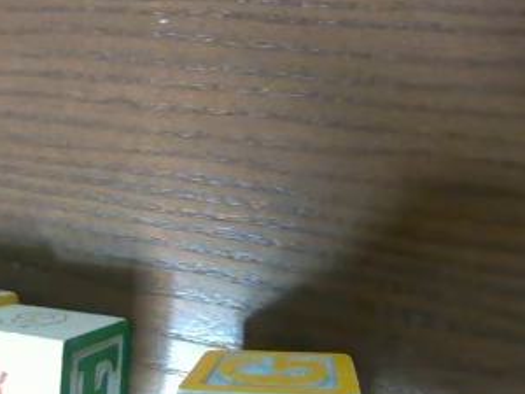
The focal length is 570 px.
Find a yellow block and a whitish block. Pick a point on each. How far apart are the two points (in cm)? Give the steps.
Yellow block: at (233, 372), depth ≈ 9.9 cm
Whitish block: at (27, 365), depth ≈ 10.8 cm
Offset in the image plane ≈ 4.0 cm
Depth offset = 10.8 − 9.9 = 0.9 cm
Distance = √(offset in the image plane² + depth offset²) = √(4.0² + 0.9²) = 4.1 cm
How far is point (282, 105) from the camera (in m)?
0.126
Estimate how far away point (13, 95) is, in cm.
14.1
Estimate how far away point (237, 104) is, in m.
0.128
